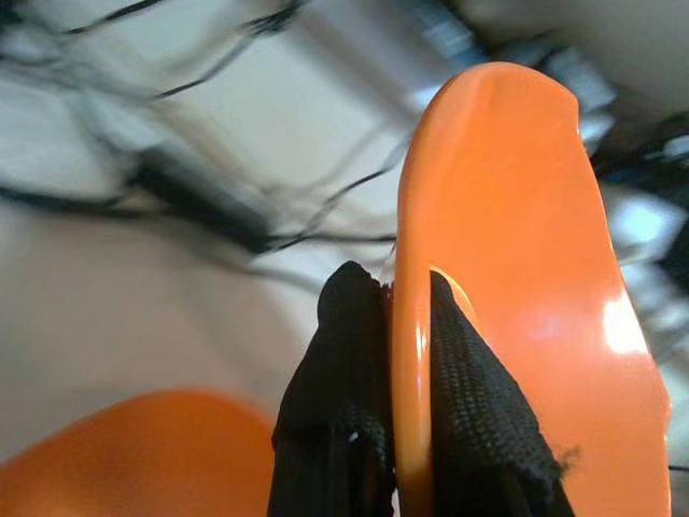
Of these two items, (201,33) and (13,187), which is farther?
(201,33)

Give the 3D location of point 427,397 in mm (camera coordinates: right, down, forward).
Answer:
(11, 19, 61)

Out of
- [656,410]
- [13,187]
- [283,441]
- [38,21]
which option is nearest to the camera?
[283,441]

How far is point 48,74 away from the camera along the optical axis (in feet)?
1.225

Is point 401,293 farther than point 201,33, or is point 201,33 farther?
point 201,33

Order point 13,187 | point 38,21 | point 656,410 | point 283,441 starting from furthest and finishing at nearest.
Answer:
1. point 38,21
2. point 13,187
3. point 656,410
4. point 283,441

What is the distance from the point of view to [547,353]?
0.593 feet

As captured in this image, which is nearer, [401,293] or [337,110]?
[401,293]

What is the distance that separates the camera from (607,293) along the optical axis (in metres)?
0.190

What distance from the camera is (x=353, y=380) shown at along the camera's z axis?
0.200 ft

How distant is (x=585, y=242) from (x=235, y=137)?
34.1cm

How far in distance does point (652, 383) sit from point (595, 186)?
89mm

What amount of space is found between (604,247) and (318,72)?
12.32 inches

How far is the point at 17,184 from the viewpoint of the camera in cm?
27.3

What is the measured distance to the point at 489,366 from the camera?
64mm

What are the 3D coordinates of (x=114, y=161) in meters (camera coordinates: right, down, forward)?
(-0.201, -0.087, 0.370)

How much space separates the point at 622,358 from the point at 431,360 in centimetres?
16.4

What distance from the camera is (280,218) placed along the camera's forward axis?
447 millimetres

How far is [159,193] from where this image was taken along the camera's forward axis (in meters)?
0.365

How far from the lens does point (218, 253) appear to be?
37.8 cm

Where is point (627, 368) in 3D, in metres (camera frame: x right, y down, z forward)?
(0.119, 0.046, 0.187)

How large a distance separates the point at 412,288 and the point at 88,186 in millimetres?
331

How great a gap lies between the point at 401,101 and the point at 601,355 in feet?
1.002
